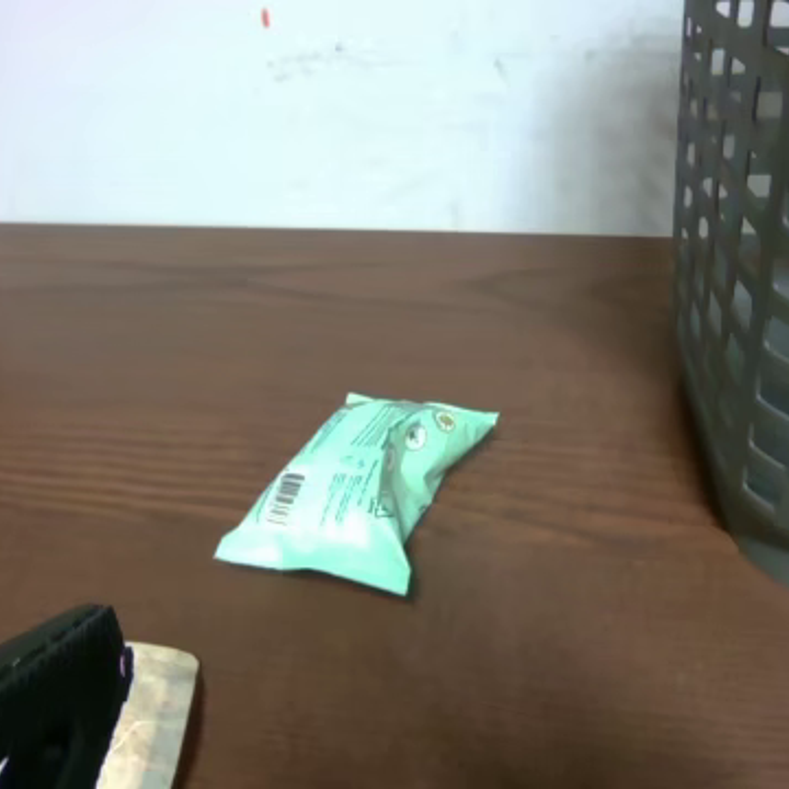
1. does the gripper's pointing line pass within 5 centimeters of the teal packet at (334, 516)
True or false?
false
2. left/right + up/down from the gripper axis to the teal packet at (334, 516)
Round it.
5 centimeters left / 10 centimeters down
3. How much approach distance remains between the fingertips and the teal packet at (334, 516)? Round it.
17 centimeters
